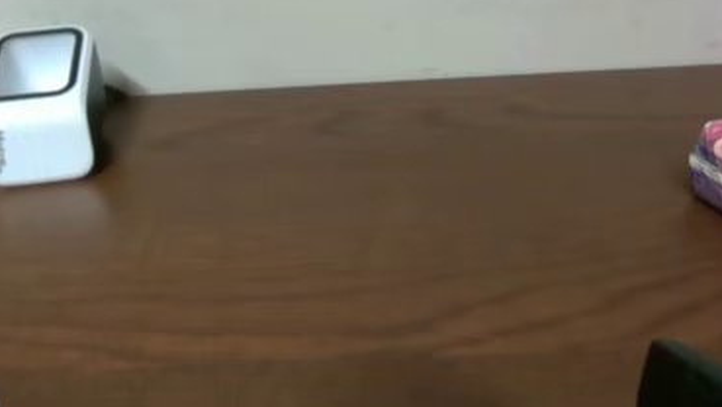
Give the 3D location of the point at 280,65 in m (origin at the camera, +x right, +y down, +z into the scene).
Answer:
(-0.076, -0.130, 0.590)

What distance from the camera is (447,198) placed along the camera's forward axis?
1.463ft

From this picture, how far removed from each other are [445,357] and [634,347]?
9.5 centimetres

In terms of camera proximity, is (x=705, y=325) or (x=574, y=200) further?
(x=574, y=200)

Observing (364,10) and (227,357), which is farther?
(364,10)

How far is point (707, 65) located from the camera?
0.626m

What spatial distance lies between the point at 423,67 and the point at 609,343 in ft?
1.110

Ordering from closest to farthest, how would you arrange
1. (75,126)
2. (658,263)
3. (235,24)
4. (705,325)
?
1. (705,325)
2. (658,263)
3. (75,126)
4. (235,24)

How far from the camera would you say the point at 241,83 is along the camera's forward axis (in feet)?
1.957

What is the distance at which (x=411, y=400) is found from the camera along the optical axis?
0.304 meters

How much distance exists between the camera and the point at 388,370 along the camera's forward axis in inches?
12.55

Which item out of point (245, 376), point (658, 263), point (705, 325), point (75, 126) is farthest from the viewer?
point (75, 126)

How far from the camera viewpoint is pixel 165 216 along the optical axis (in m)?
0.430

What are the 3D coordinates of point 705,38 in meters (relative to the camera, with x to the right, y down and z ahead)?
(0.315, -0.153, 0.608)

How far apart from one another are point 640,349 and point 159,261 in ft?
0.896

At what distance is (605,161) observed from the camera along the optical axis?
48.4cm

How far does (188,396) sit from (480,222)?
0.708 feet

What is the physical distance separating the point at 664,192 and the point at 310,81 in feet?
1.034

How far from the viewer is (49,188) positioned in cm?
46.1

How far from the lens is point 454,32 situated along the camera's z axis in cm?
58.5

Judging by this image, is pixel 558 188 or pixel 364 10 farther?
pixel 364 10

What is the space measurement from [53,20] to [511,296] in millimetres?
463

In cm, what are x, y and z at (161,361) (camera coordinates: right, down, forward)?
(-10.3, 8.1, 32.2)
